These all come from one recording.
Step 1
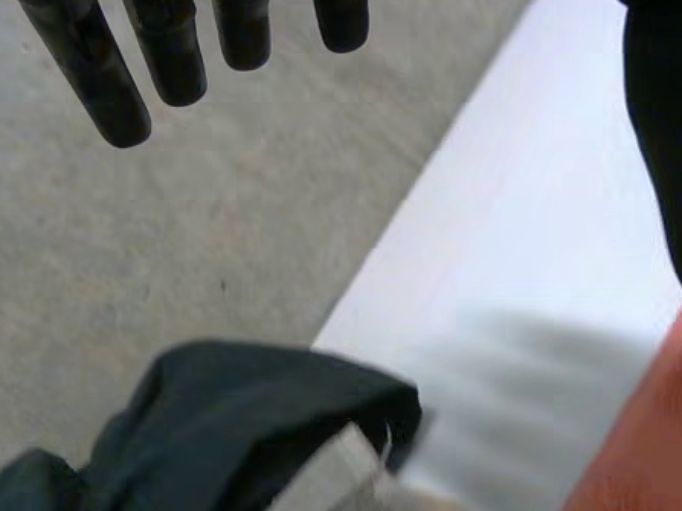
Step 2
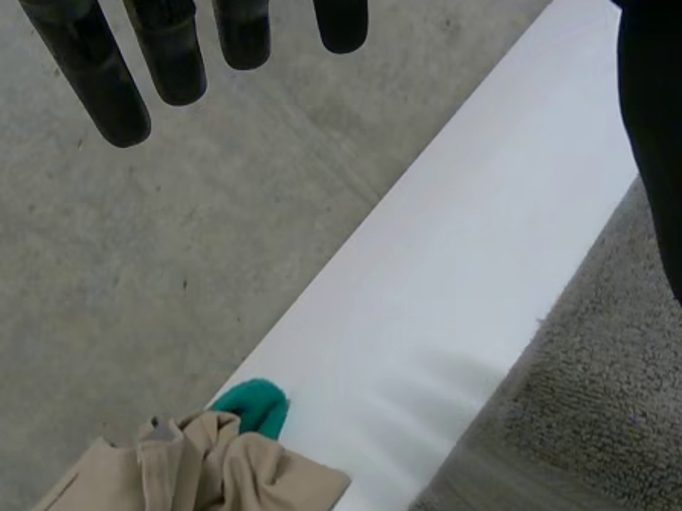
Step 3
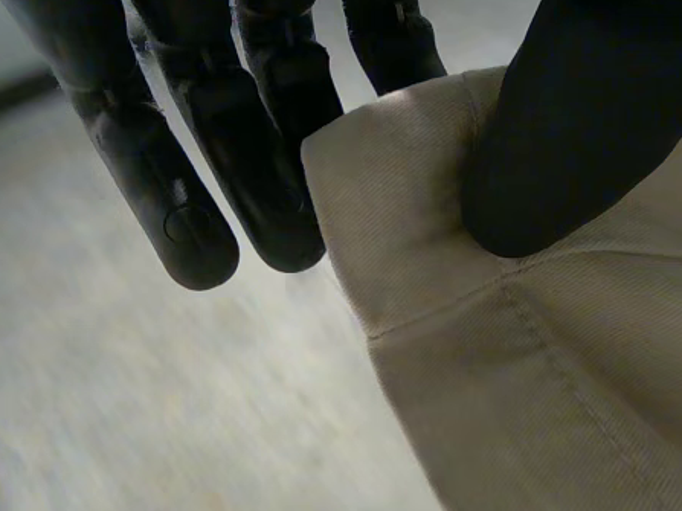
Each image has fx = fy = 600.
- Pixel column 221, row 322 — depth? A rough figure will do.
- I'd say 0.91 meters.
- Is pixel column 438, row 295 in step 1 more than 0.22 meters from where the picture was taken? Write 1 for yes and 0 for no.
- 1
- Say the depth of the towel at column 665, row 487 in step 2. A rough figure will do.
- I'd estimate 0.20 meters.
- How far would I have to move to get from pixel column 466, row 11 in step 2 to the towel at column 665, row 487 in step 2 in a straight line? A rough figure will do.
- About 0.63 meters.
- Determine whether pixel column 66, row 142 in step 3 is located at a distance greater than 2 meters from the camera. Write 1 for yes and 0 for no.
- 0
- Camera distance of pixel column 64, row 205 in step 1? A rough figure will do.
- I'd estimate 0.50 meters.
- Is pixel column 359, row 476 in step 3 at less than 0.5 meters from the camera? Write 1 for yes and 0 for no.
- 0
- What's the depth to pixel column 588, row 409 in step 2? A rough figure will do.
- Roughly 0.25 meters from the viewpoint.
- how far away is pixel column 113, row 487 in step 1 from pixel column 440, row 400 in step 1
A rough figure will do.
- Approximately 0.16 meters.
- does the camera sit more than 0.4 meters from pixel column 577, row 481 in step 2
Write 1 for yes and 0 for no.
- 0
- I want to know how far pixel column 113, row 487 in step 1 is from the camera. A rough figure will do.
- The depth is 0.24 meters.
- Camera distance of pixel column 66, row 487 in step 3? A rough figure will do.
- 0.78 meters.
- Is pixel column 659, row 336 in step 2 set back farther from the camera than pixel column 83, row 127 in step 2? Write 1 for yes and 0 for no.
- 0
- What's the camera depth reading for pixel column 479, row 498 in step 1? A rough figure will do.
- Estimated at 0.25 meters.
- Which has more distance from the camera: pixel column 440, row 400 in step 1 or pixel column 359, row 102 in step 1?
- The farther one is pixel column 359, row 102 in step 1.
